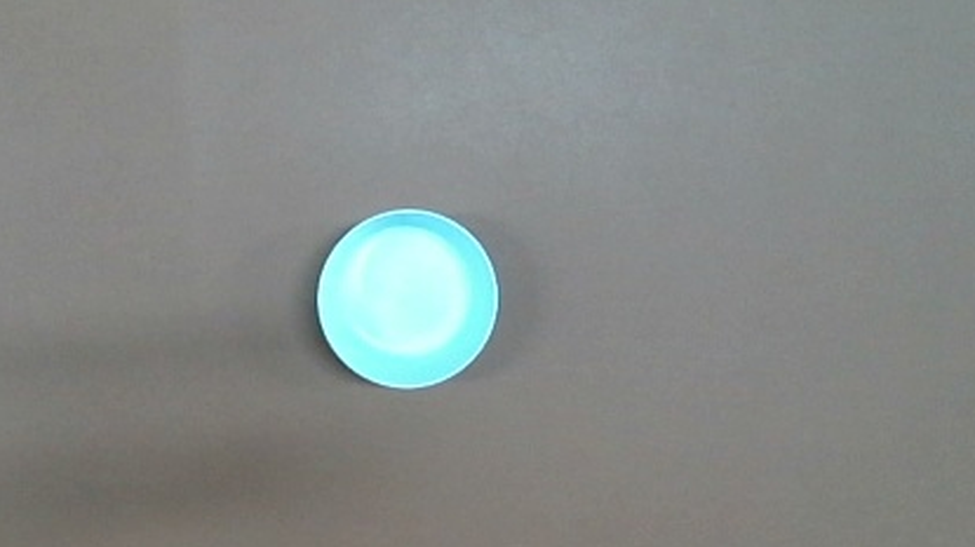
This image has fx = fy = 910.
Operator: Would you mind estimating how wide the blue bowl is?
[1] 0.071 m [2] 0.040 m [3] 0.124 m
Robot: 3
